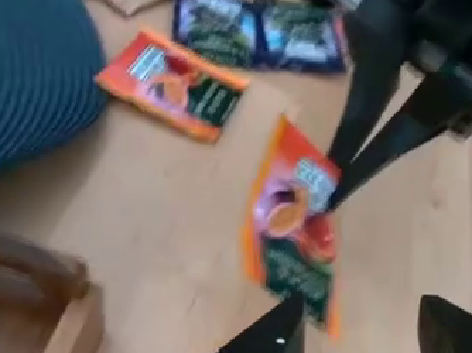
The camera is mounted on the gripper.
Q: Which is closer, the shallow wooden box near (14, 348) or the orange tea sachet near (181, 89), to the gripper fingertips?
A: The shallow wooden box.
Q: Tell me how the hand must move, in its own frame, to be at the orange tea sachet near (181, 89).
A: 8.8 cm to the left, 4.3 cm up, 20.1 cm forward.
